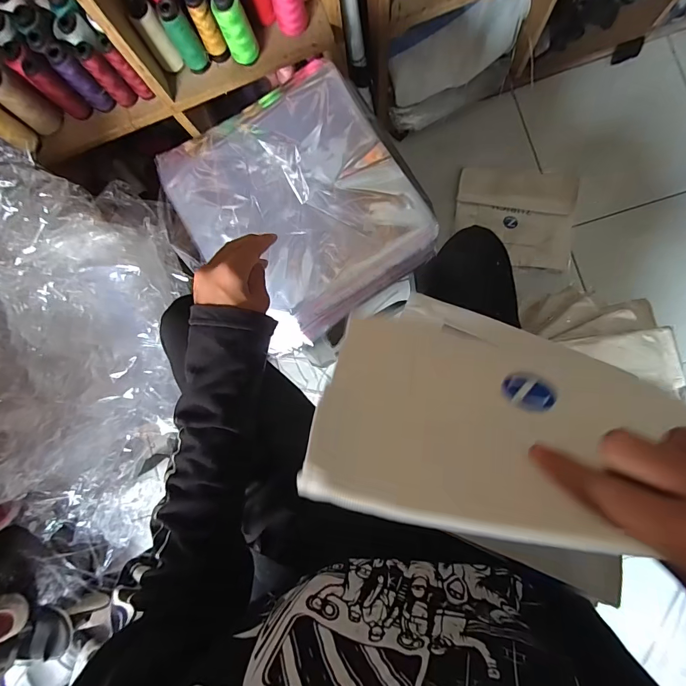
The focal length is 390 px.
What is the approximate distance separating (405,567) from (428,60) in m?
1.02

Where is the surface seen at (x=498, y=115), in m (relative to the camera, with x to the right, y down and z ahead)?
(0.404, -0.591, 1.006)

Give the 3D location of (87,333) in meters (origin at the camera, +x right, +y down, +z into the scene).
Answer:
(-0.465, -0.017, 0.702)

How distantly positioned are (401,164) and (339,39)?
0.41 meters

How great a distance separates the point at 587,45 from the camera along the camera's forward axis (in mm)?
966

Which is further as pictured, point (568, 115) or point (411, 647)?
point (568, 115)

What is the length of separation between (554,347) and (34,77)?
2.899ft

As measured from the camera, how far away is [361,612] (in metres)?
0.28

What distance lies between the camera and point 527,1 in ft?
2.64

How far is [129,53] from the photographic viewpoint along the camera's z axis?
602mm

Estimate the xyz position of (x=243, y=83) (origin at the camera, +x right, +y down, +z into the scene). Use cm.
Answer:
(-18.6, -48.8, 72.6)

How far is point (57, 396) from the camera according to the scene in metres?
0.68

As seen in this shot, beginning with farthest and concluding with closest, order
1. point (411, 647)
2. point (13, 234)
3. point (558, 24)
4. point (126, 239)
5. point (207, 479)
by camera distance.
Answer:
point (558, 24) → point (126, 239) → point (13, 234) → point (207, 479) → point (411, 647)

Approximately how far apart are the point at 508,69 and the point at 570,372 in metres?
0.90

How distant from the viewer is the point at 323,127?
1.880 ft

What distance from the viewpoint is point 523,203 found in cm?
98.3

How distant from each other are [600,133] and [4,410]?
1474 millimetres

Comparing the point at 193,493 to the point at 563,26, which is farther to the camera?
the point at 563,26

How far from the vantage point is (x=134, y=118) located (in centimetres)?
71.6

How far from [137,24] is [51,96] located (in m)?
0.19

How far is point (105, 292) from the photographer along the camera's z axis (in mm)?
691

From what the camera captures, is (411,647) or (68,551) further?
(68,551)

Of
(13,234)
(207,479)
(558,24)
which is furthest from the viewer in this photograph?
(558,24)
